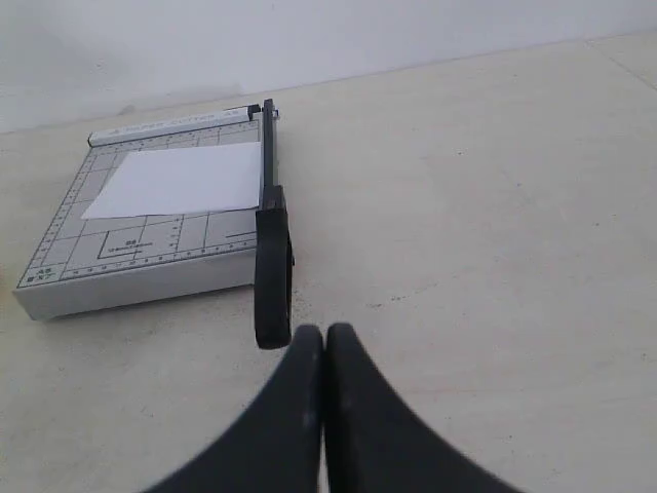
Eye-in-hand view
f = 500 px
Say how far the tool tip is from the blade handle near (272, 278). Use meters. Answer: about 0.174 meters
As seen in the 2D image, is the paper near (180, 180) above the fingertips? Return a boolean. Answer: true
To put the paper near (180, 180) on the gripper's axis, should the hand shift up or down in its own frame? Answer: down
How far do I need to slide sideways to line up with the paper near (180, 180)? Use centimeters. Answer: left by 12.2 centimeters
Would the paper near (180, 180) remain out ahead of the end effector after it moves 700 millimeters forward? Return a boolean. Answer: false
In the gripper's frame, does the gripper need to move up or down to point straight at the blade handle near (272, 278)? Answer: down
